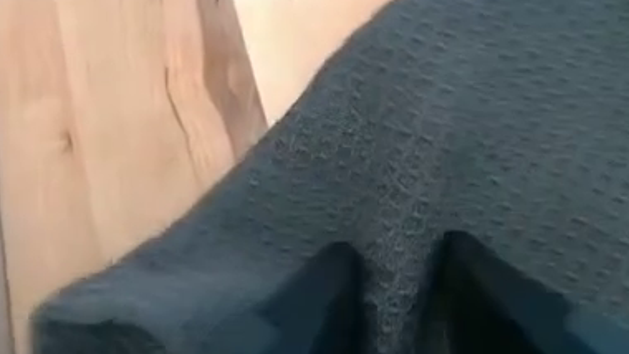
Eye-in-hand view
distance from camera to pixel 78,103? 0.12m
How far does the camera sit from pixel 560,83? 0.11m
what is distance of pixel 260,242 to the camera 0.11m
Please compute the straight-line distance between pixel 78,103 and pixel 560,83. 0.10m
